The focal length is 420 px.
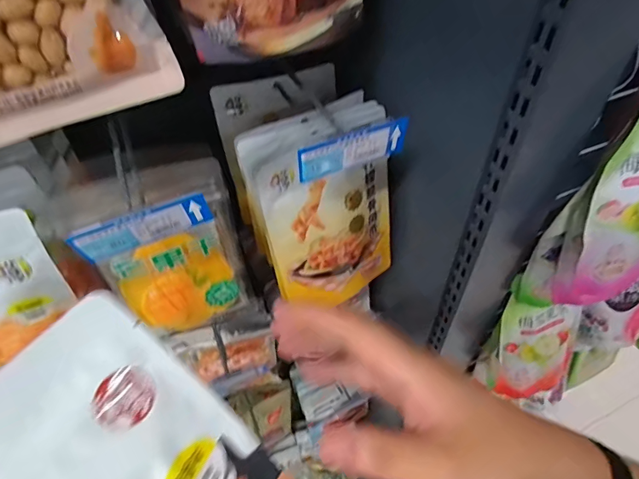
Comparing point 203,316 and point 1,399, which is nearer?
point 1,399

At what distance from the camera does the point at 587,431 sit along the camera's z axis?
1826mm

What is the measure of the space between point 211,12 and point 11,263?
0.28 m

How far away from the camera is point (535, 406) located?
88.9 cm

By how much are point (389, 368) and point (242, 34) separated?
279 mm

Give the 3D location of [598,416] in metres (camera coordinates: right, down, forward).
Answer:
(1.225, 0.781, 1.851)

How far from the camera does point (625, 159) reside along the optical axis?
358 millimetres

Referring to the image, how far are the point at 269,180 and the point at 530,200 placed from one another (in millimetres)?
292

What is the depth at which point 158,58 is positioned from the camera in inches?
12.35

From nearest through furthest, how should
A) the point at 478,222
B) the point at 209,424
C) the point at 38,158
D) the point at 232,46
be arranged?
the point at 209,424
the point at 232,46
the point at 478,222
the point at 38,158

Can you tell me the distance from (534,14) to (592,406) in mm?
2094

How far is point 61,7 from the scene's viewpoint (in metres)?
0.27

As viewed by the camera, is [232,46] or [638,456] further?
[638,456]

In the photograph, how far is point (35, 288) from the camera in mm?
400

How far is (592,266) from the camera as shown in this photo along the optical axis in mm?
396

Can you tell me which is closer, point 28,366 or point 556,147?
point 28,366

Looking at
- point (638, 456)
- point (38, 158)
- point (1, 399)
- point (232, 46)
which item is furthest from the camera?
point (638, 456)

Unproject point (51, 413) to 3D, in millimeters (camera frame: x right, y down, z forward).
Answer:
(-125, 81, 196)

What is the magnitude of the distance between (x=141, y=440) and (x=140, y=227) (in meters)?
0.16

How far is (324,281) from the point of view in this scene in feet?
1.68

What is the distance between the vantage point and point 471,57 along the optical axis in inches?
13.19

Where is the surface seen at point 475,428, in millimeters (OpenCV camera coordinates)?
(83, 101, 224)

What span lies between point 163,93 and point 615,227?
40.1cm
